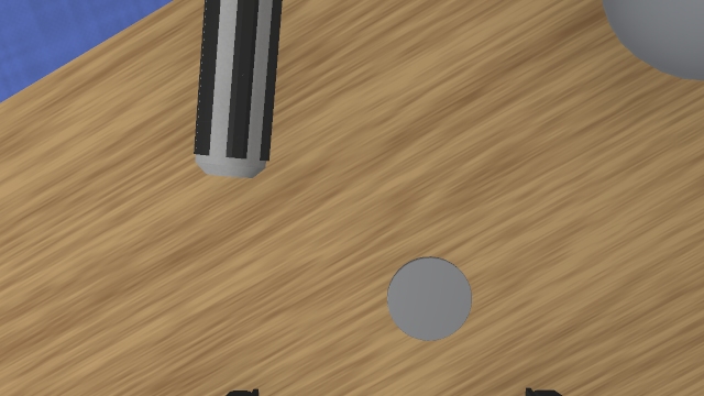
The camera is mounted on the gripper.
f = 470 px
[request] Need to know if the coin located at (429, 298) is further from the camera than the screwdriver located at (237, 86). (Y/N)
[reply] Y
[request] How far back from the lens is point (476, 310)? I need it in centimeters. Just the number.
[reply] 14.1
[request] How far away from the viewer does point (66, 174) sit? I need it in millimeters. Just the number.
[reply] 139
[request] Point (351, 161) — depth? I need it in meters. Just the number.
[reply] 0.138
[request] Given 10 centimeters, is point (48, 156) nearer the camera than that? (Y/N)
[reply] N
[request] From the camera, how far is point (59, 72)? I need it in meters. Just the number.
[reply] 0.137
